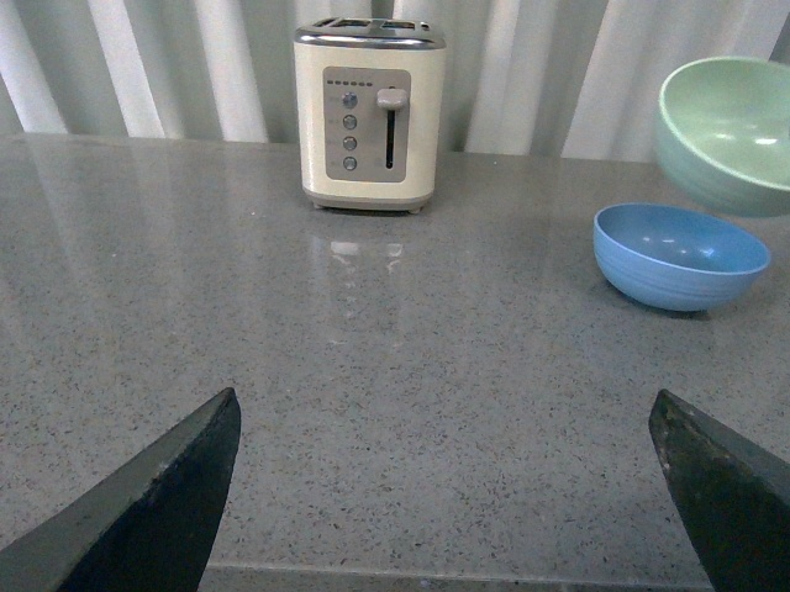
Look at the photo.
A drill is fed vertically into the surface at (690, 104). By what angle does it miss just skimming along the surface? 11 degrees.
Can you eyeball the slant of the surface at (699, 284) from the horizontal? 71 degrees.
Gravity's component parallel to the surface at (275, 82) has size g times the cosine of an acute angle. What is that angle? 6 degrees.
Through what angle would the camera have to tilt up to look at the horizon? 31 degrees.
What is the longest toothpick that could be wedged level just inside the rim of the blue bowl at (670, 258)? 0.127 meters.
